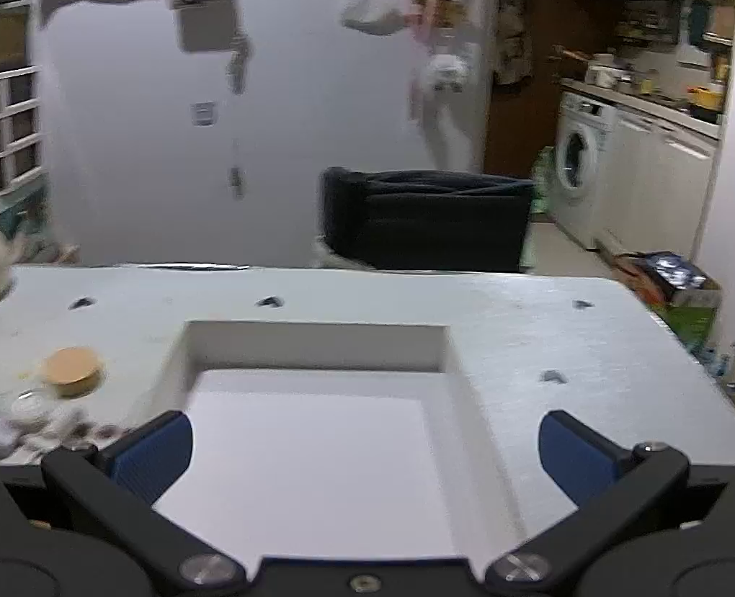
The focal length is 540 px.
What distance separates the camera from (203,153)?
4.113ft

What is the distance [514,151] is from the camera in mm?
3256

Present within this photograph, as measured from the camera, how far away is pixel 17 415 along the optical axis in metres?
0.398

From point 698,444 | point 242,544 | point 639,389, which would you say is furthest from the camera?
point 639,389

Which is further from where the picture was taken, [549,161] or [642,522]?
[549,161]

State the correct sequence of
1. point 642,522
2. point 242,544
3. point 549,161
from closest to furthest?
1. point 642,522
2. point 242,544
3. point 549,161

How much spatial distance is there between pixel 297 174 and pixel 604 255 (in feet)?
6.380

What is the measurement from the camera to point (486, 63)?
119.3cm

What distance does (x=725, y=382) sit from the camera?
156.8 cm

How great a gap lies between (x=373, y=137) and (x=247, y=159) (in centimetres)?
31.3

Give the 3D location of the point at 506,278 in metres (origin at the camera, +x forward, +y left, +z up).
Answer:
(0.760, -0.201, 0.029)

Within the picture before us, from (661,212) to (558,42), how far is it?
1.543 meters

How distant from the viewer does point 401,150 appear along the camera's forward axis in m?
1.264

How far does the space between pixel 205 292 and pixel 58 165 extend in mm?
893

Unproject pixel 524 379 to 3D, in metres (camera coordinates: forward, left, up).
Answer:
(0.547, -0.165, -0.087)

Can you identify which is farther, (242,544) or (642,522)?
(242,544)

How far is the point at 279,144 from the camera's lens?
1.251m

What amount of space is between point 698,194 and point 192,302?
194.4 cm

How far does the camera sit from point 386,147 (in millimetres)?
1263

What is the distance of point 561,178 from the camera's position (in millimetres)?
2996

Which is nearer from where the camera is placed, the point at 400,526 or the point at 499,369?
the point at 400,526

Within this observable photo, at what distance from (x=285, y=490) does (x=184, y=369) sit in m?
0.176

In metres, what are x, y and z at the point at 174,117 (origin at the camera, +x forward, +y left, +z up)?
(1.207, 0.475, 0.443)
